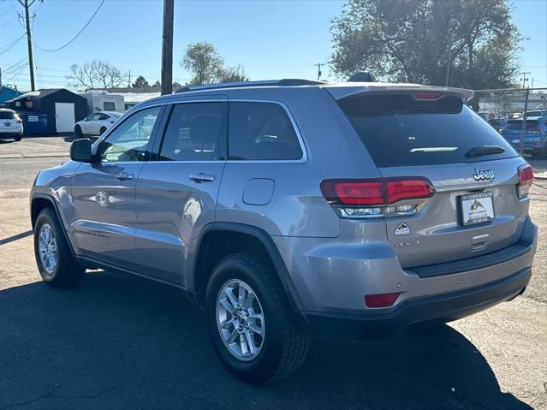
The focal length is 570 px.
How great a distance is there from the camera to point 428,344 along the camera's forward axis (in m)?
4.29

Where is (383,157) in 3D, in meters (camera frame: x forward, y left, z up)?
(3.18, -0.62, 0.26)

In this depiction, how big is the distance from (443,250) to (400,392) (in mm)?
969

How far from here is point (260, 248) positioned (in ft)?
11.8

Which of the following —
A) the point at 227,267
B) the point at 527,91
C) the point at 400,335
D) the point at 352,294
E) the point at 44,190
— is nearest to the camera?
the point at 352,294

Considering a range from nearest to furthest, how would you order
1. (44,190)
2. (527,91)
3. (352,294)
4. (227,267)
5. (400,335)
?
1. (352,294)
2. (227,267)
3. (400,335)
4. (44,190)
5. (527,91)

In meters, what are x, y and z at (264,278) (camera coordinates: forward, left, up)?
(3.44, 0.06, -0.45)

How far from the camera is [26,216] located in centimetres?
948

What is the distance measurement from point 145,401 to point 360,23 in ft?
126

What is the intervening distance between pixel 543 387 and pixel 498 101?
15.3 meters

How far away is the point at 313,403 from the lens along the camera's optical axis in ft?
11.2

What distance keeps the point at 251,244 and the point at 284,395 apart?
0.96 metres

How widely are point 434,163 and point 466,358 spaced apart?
159 cm

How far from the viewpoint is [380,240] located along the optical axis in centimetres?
303

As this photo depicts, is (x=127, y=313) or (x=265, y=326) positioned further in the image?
(x=127, y=313)

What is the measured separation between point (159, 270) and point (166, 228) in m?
0.38

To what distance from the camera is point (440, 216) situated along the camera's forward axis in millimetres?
3225

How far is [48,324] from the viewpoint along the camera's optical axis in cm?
471

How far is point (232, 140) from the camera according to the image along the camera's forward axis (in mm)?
3888

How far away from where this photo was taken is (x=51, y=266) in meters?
5.75

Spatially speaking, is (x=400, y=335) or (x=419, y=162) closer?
(x=419, y=162)

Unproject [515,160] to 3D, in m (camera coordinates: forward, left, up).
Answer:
(3.82, -1.63, 0.30)
